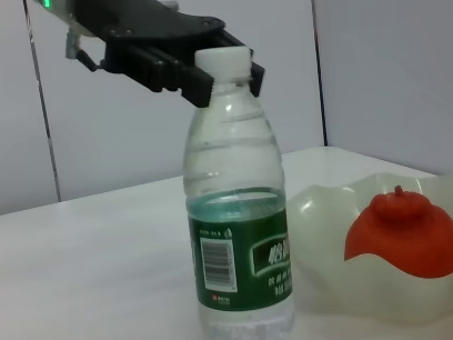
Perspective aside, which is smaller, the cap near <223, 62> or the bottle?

the cap

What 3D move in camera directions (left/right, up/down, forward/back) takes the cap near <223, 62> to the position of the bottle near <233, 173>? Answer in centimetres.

right 0.6 cm, then down 6.5 cm, then back 0.7 cm

